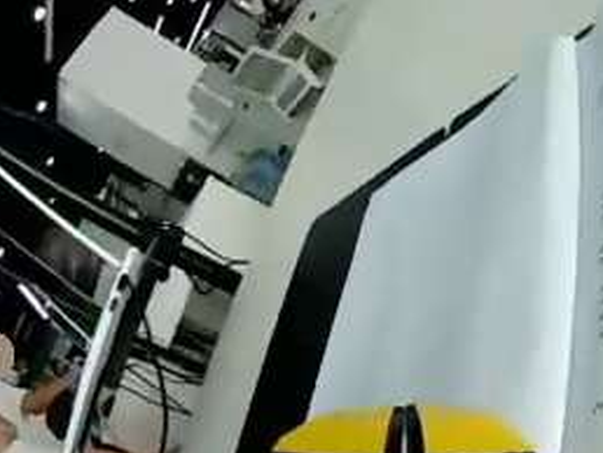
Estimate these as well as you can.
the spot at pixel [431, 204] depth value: 251 mm
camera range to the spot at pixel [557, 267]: 137 mm
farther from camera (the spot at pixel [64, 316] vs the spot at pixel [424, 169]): the spot at pixel [64, 316]
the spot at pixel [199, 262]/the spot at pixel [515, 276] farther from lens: the spot at pixel [199, 262]
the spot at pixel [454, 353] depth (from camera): 170 mm
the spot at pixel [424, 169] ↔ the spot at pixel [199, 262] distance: 472 mm
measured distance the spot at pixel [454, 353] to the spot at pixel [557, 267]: 53 mm
